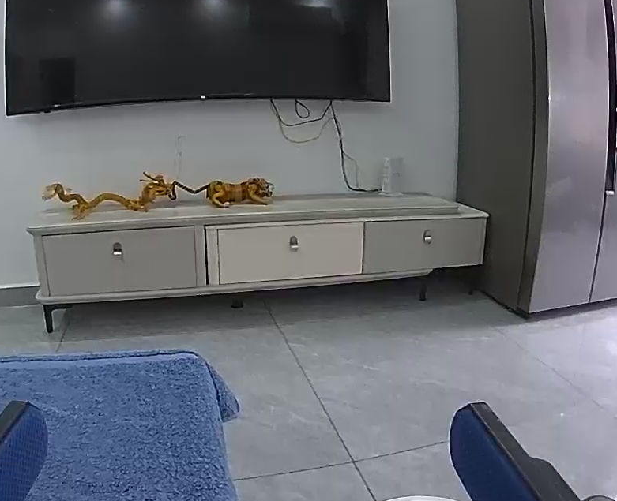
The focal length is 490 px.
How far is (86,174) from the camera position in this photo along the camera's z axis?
5.767 feet

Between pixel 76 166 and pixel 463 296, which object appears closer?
pixel 76 166

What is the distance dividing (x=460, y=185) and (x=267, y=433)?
1558 mm

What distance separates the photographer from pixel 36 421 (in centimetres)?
10.1

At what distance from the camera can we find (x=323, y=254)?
6.082ft

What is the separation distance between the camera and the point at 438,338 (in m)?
1.72

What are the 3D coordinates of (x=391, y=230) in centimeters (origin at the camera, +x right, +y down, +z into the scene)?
(32.9, -7.8, 190.7)

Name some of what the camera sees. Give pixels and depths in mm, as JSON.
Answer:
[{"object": "wall-mounted screen", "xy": [197, 5], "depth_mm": 1668}, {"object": "steel fridge", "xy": [564, 105], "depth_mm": 1616}, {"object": "TV console", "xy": [257, 246], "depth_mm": 1772}, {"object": "blue cloth", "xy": [68, 491], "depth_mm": 315}]

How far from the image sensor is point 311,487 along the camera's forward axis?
38.10 inches

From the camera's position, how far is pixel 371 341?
1694mm

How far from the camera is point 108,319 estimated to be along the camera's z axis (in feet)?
5.74

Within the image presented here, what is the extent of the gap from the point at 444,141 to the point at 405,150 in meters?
0.22

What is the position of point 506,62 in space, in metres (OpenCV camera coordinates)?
(0.830, -0.767, 1.775)

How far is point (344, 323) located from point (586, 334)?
3.338 ft

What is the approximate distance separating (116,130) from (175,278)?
63.6cm

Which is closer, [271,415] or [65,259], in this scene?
[271,415]

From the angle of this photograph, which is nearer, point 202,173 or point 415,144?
point 202,173

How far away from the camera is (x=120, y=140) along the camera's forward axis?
5.788ft
